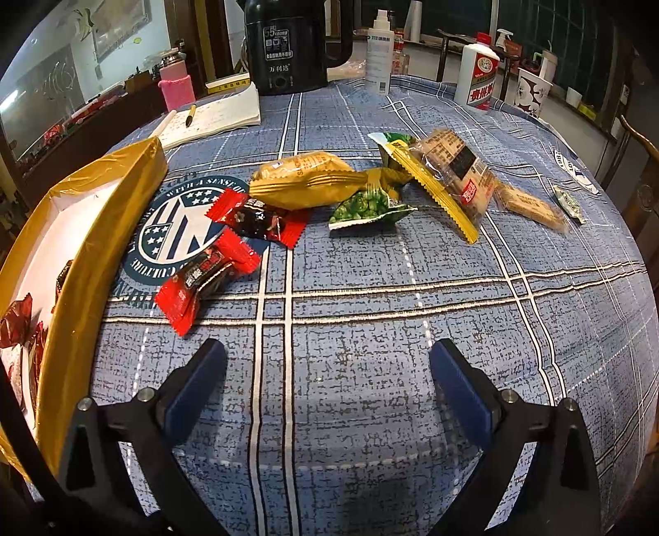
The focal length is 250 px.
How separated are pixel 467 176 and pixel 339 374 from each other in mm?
160

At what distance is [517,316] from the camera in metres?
0.120

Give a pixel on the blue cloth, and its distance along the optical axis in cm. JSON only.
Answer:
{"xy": [370, 329], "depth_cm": 12.0}

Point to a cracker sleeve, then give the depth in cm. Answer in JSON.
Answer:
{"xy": [448, 172], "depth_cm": 14.8}

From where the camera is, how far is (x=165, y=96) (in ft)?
1.371

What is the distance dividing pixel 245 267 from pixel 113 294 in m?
0.107

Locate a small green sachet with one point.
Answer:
(569, 204)

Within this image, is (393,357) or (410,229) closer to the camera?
(393,357)

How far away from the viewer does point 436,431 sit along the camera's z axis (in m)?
0.088

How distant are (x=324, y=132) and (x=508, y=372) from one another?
0.905 feet

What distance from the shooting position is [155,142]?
0.186 metres

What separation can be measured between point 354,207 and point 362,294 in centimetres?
5.2

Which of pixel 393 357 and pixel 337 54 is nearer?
pixel 393 357

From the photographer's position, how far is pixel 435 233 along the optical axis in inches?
6.22

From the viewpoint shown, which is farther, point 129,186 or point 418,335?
point 129,186

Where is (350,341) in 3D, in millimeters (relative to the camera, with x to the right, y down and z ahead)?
(11, 33, 116)

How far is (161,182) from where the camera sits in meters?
0.207

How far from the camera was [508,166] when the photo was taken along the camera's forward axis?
231 millimetres

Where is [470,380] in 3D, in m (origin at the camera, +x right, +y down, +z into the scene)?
(0.049, 0.037, 0.071)

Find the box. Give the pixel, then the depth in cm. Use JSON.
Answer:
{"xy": [123, 198], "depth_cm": 14.4}

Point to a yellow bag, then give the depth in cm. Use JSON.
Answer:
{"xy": [304, 182], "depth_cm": 13.4}

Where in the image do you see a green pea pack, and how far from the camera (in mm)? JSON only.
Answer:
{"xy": [367, 208], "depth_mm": 145}

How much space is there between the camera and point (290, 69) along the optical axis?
0.332 metres
